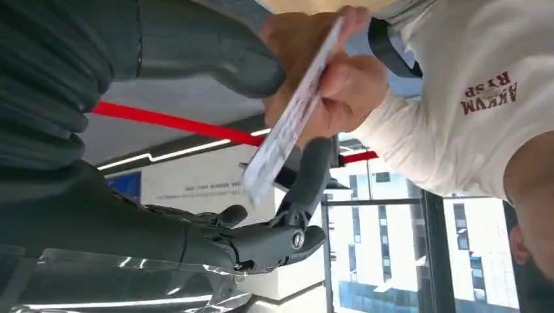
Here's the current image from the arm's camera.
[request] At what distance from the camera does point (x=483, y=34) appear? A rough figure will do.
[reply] I'd say 55 centimeters.
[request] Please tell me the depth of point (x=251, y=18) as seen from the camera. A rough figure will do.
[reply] About 160 centimeters.
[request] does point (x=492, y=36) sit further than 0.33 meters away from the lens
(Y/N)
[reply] Y
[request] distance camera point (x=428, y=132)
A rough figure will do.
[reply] Its depth is about 62 centimeters.
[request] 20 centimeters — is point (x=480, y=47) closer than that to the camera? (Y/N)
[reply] N
